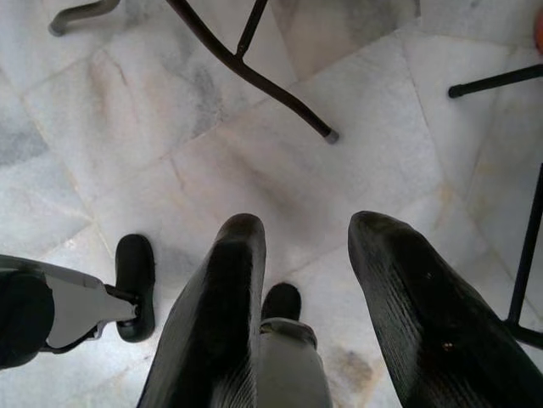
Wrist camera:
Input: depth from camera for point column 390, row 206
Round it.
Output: Point column 390, row 206 has a depth from the camera of 66 centimeters.
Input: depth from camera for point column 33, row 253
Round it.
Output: Point column 33, row 253 has a depth from the camera of 66 centimeters.
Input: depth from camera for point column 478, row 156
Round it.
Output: Point column 478, row 156 has a depth from the camera of 67 centimeters.
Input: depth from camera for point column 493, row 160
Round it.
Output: Point column 493, row 160 has a depth from the camera of 67 centimeters.
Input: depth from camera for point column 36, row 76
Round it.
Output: Point column 36, row 76 has a depth from the camera of 71 centimeters.
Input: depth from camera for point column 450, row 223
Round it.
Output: Point column 450, row 223 has a depth from the camera of 66 centimeters.
